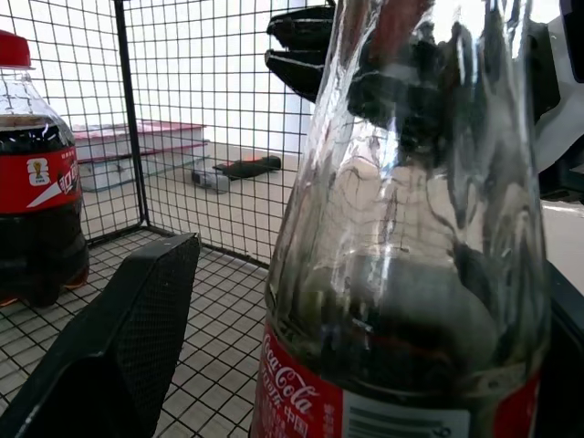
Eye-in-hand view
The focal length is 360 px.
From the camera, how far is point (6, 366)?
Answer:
About 18.2cm.
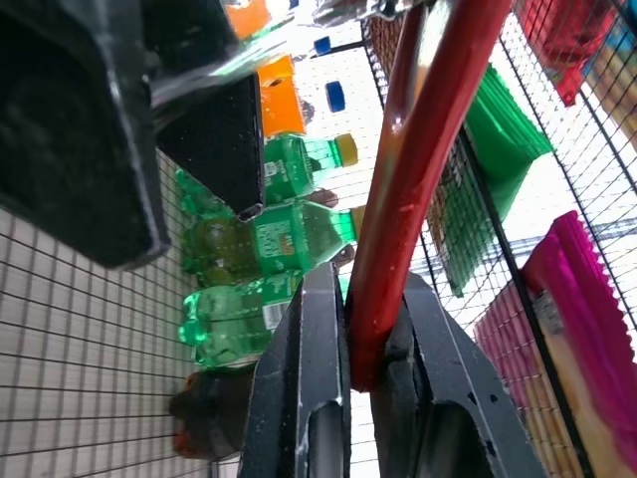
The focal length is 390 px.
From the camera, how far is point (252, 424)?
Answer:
About 5.8cm.
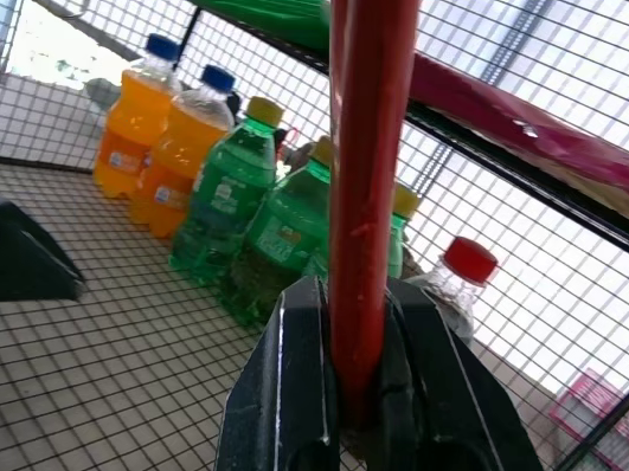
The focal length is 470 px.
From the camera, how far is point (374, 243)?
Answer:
About 6.1cm.
